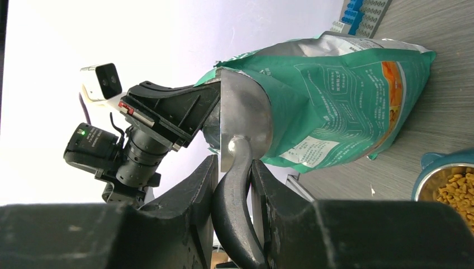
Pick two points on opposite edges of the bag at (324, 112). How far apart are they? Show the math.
Real size ≈ 17.6 cm
Edge pixels: (310, 38), (334, 165)
Apparent size = √((334 - 310)² + (165 - 38)²) = 129 px
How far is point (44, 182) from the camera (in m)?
0.758
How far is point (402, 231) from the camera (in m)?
0.032
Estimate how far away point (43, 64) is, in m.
0.698
